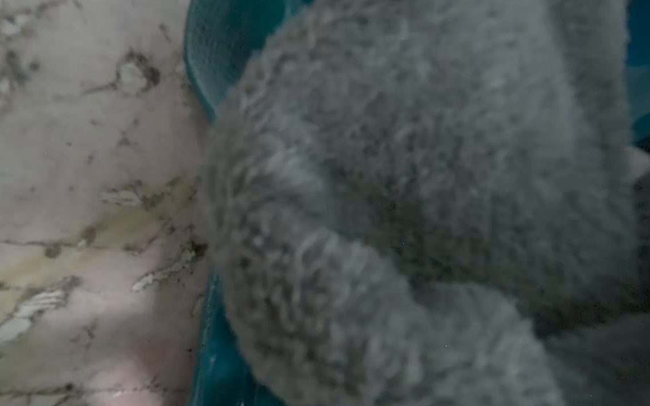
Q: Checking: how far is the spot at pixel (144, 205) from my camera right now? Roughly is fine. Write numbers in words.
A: nine centimetres
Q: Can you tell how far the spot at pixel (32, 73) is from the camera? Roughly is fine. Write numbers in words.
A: seven centimetres
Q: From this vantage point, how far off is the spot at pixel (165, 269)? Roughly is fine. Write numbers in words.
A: ten centimetres
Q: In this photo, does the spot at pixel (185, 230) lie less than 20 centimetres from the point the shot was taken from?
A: yes
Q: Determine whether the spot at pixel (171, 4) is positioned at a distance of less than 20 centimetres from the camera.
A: yes
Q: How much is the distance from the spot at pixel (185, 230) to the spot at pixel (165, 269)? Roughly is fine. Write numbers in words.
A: one centimetre
